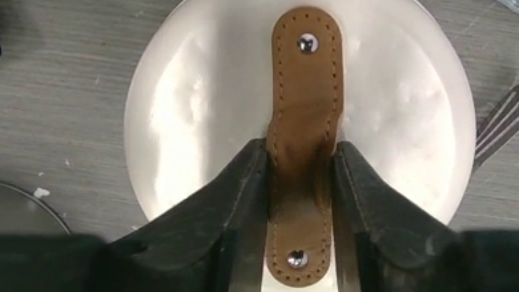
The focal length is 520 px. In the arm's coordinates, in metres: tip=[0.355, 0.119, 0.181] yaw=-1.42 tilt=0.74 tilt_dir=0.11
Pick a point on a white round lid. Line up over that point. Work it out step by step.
White round lid: pixel (200, 95)
Going straight down, the gripper lands at: (299, 150)
Error right in the picture ≈ -0.028 m
Error up in the picture ≈ 0.015 m
Picture right, in the arm's axes = (cos(yaw), sin(yaw)) = (cos(-1.42), sin(-1.42)) = (0.150, -0.989)
Picture up, in the arm's axes = (-sin(yaw), cos(yaw)) = (0.989, 0.150)
Move = error right * picture right + error up * picture up = -0.028 * (0.150, -0.989) + 0.015 * (0.989, 0.150) = (0.011, 0.030) m
Goal = tip + move = (0.355, 0.119) + (0.011, 0.030) = (0.366, 0.149) m
Length of the move = sqrt(0.011^2 + 0.030^2) = 0.032 m
Already lined up (within 0.02 m)? 0.032 >= 0.02, so no
